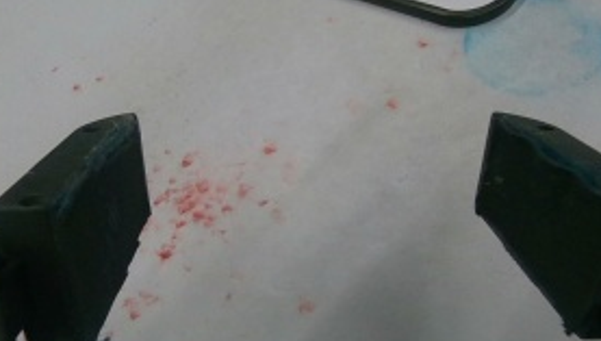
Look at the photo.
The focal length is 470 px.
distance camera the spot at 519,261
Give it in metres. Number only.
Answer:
0.098
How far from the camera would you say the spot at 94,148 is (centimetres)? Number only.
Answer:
8.9
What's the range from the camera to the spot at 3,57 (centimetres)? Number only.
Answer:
25.1
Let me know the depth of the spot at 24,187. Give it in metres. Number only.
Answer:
0.076
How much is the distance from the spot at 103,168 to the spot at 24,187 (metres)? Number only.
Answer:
0.014
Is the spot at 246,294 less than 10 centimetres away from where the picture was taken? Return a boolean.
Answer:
false
